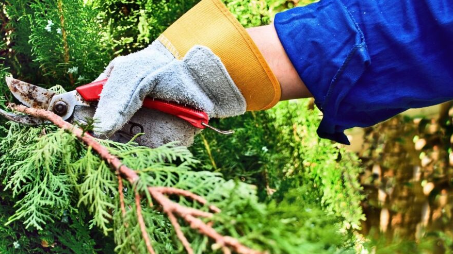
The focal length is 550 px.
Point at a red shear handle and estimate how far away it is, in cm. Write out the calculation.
Position in the image: (150, 103)
Edge pixels: (79, 86), (207, 119)
Size in the image = √((207 − 79)² + (119 − 86)²) = 132 px
True size ≈ 11.3 cm
Distance = focal length × true size / size in the image = 550 × 11.3 / 132 = 47.1 cm
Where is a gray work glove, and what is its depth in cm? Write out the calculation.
Position in the image: (187, 77)
Edge pixels: (95, 115), (257, 48)
Size in the image = √((257 − 95)² + (115 − 48)²) = 175 px
True size ≈ 15.0 cm
Distance = focal length × true size / size in the image = 550 × 15.0 / 175 = 47.1 cm
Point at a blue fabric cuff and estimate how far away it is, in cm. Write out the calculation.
Position in the image: (325, 55)
Edge pixels: (313, 4), (344, 143)
Size in the image = √((344 − 313)² + (143 − 4)²) = 142 px
True size ≈ 12.2 cm
Distance = focal length × true size / size in the image = 550 × 12.2 / 142 = 47.3 cm
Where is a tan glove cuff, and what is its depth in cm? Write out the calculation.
Position in the image: (226, 48)
Edge pixels: (185, 13), (279, 98)
Size in the image = √((279 − 185)² + (98 − 13)²) = 127 px
True size ≈ 11.0 cm
Distance = focal length × true size / size in the image = 550 × 11.0 / 127 = 47.6 cm
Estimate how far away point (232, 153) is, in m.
0.654
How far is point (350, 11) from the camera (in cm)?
46.5
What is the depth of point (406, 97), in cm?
45.9
